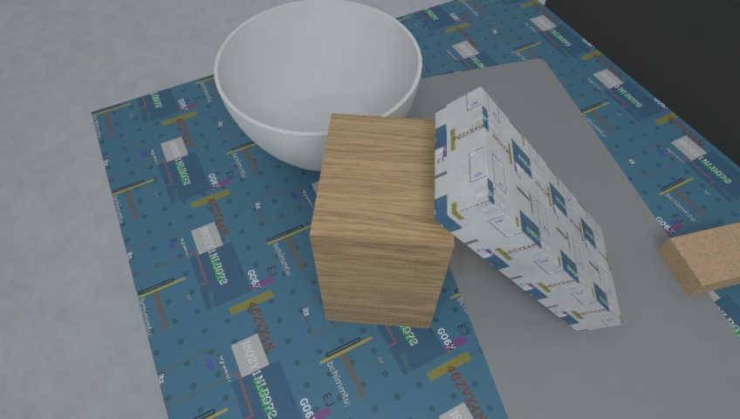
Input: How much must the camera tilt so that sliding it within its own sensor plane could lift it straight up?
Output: 56 degrees
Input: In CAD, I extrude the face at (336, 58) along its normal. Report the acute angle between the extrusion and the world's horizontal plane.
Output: 27 degrees
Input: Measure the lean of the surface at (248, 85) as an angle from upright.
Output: 23 degrees
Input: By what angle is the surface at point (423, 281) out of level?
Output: 90 degrees
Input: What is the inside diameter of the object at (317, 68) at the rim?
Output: 22.8 cm
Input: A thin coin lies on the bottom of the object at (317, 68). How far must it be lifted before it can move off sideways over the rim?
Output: 11.6 cm
